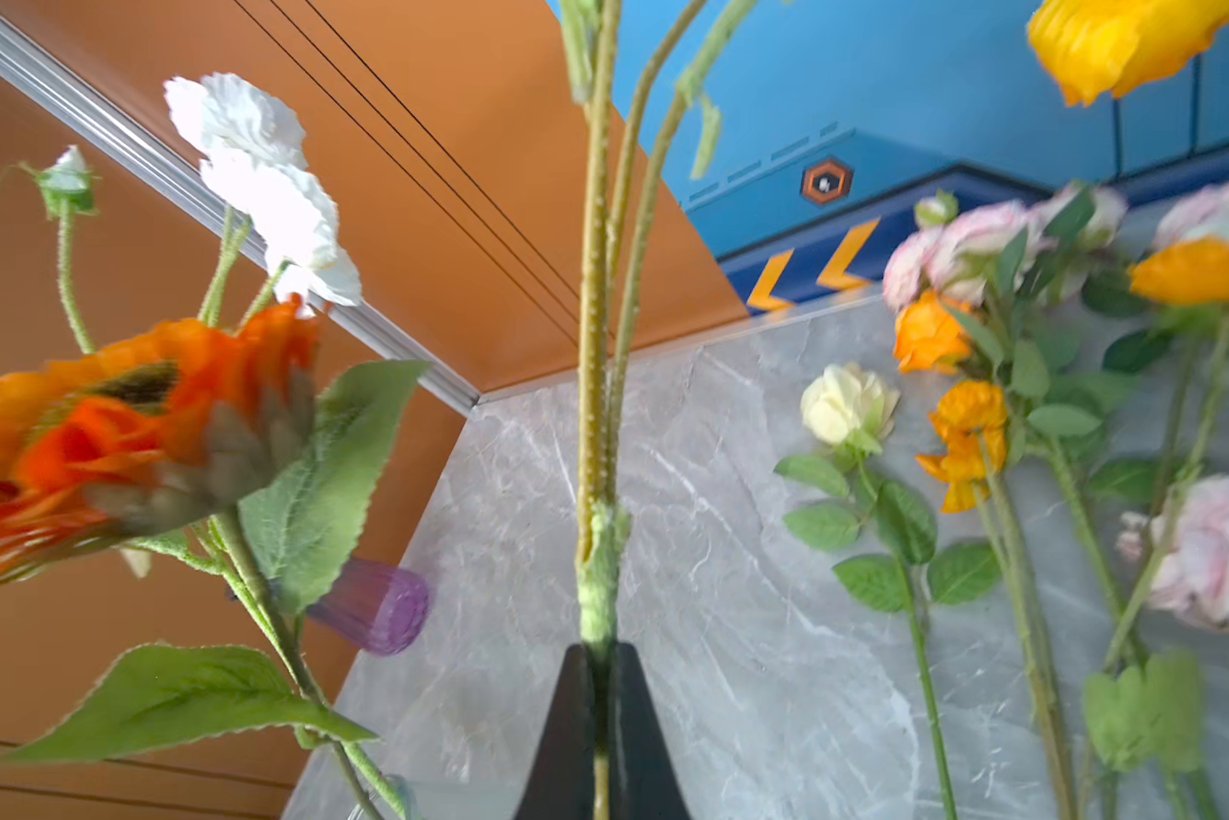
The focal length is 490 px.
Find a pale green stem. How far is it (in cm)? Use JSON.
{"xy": [64, 206], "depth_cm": 22.6}
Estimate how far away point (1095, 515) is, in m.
0.293
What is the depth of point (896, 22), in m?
0.349
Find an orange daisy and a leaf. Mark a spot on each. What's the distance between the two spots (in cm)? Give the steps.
Orange daisy: pixel (103, 450), depth ≈ 10.0 cm
Leaf: pixel (171, 695), depth ≈ 13.1 cm
Offset in the image plane ≈ 6.6 cm
Depth offset = 13.1 - 10.0 = 3.1 cm
Straight-line distance = sqrt(offset in the image plane^2 + depth offset^2) = sqrt(6.6^2 + 3.1^2) = 7.3 cm
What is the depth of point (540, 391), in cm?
81.4
